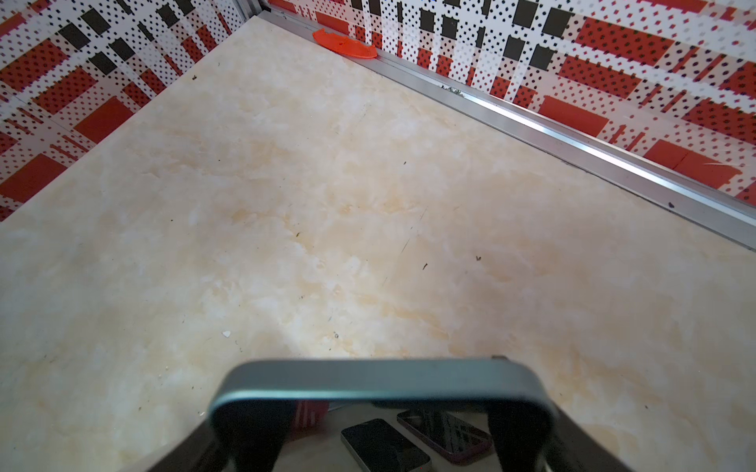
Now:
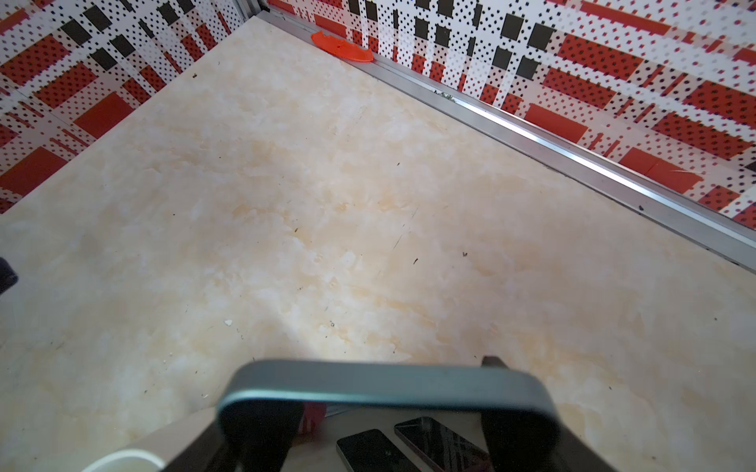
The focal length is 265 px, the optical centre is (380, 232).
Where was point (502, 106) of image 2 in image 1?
[514, 100]
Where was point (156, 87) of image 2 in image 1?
[157, 91]
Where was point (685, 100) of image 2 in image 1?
[722, 85]
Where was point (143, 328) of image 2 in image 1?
[139, 340]
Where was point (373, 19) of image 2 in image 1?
[377, 13]
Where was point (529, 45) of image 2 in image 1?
[544, 32]
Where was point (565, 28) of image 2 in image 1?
[585, 11]
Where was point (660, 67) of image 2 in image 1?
[694, 49]
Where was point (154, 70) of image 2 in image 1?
[154, 74]
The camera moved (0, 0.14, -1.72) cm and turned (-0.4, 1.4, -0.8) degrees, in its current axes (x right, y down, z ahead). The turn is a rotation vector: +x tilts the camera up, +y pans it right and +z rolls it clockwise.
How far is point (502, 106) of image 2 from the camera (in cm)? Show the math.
Match in image 1: (514, 100)
Lens distortion: small, but non-square pixels can throw off triangulation
Depth ≈ 34.8 cm
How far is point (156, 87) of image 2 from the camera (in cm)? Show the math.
Match in image 1: (157, 91)
Lens distortion: small, but non-square pixels can throw off triangulation
Depth ≈ 44.0 cm
